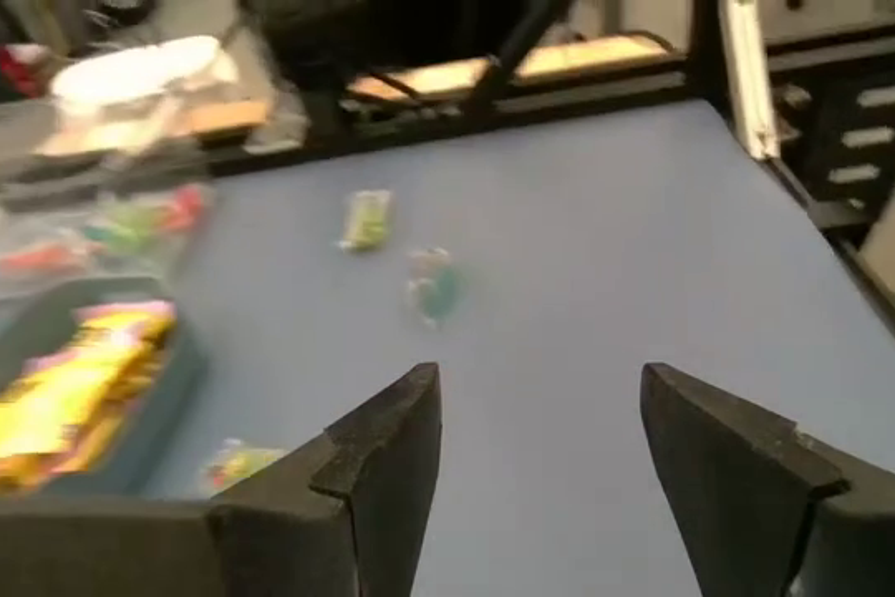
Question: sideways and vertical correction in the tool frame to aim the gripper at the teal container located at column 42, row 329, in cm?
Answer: left: 29.7 centimetres, then down: 7.4 centimetres

